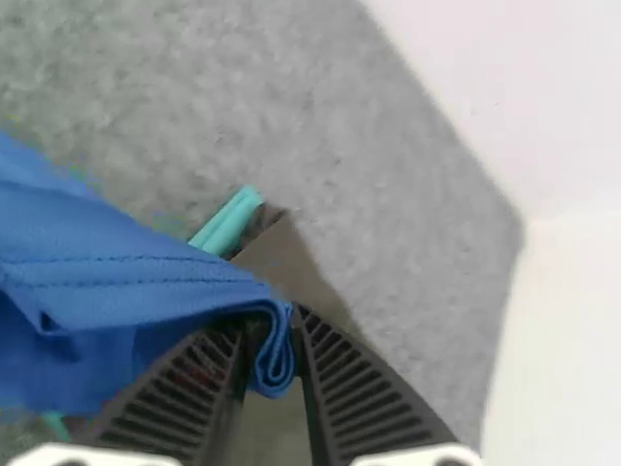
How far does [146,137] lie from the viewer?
0.28 metres

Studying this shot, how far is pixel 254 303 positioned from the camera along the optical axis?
0.399ft

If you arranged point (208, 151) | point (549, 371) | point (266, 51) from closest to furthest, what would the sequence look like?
point (208, 151) → point (266, 51) → point (549, 371)

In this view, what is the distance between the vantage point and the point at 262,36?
13.71 inches

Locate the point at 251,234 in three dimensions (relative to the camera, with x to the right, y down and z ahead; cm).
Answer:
(-3.8, 0.1, 30.2)

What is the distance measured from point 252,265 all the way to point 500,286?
0.38 metres

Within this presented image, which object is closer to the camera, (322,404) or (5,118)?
(322,404)

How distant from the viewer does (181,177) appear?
0.968 ft

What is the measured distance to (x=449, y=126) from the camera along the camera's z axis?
20.32 inches

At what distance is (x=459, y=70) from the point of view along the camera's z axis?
46.3cm

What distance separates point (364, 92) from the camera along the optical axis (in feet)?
1.39

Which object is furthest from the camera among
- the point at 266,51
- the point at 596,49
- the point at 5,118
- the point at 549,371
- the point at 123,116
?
the point at 549,371

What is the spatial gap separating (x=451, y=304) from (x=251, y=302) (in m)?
0.40

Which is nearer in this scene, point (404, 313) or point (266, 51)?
point (266, 51)

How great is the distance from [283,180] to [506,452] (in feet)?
1.20

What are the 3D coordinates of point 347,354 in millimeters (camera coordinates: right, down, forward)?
(8, 27, 106)

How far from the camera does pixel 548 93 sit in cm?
45.3

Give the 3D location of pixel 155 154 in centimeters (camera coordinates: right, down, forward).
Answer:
(-9.3, -4.7, 28.6)

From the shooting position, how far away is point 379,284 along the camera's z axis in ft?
1.36

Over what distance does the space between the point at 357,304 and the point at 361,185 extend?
10.2cm

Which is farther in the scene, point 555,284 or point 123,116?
point 555,284

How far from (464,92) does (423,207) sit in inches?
4.98

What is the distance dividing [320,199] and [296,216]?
3.0 centimetres
